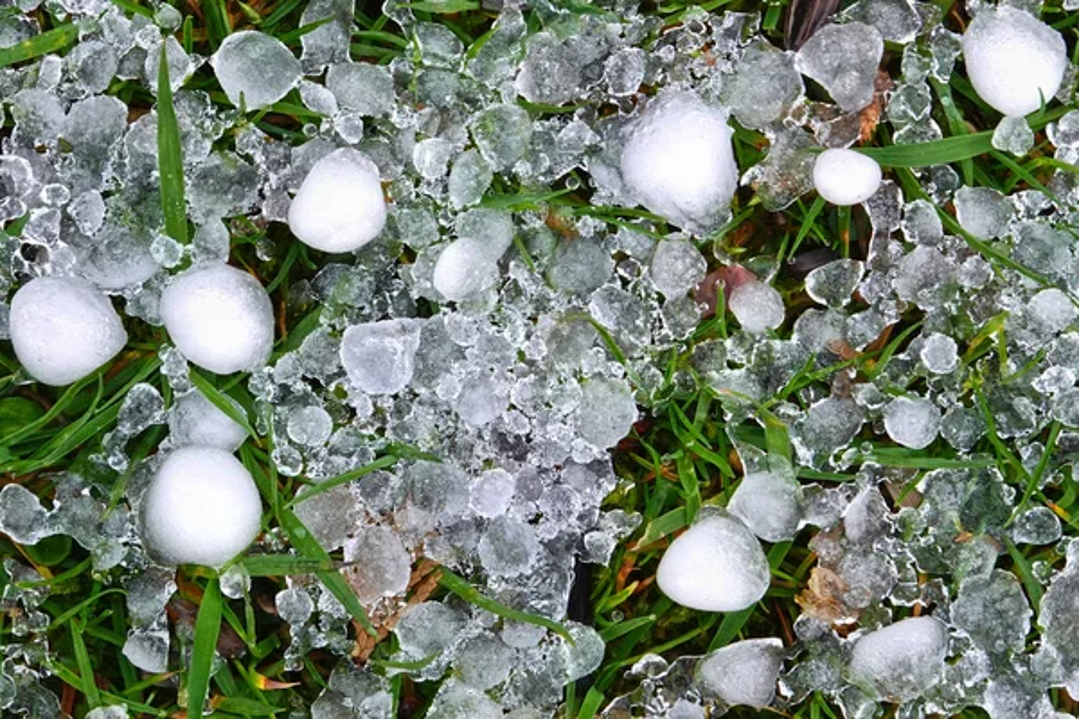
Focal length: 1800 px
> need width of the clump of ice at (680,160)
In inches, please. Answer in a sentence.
The clump of ice at (680,160) is approximately 0.6 in in width.
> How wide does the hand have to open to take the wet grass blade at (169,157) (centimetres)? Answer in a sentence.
For the wet grass blade at (169,157), the width is 0.3 cm.
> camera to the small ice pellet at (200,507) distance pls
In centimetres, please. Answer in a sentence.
The distance from the camera to the small ice pellet at (200,507) is 22.2 cm.
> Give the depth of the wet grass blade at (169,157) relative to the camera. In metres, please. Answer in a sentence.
The wet grass blade at (169,157) sits 0.229 m from the camera.
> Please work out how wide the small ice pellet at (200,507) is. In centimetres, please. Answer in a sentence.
The breadth of the small ice pellet at (200,507) is about 1.5 cm.
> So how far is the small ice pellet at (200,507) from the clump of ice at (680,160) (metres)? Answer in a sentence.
distance from the small ice pellet at (200,507) to the clump of ice at (680,160) is roughly 0.074 m
